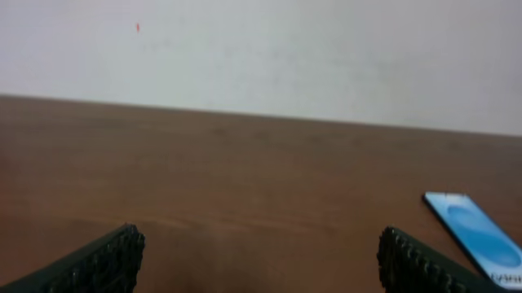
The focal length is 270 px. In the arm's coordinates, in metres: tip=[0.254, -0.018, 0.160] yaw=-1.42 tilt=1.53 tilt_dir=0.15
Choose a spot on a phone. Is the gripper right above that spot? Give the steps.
Phone: at (493, 251)
Spot straight below the gripper: below the picture
Offset right in the picture ≈ 0.304 m
Offset up in the picture ≈ 0.156 m
Picture right, in the arm's axes = (cos(yaw), sin(yaw)) = (cos(-1.42), sin(-1.42)) = (0.150, -0.989)
Picture up, in the arm's axes = (-sin(yaw), cos(yaw)) = (0.989, 0.150)
Move = offset right * picture right + offset up * picture up = 0.304 * (0.150, -0.989) + 0.156 * (0.989, 0.150) = (0.200, -0.277) m
Target = tip + move = (0.254, -0.018) + (0.200, -0.277) = (0.454, -0.295) m
Distance to move = sqrt(0.200^2 + (-0.277)^2) = 0.342 m
Lined up (within 0.02 m)? 0.342 >= 0.02, so no
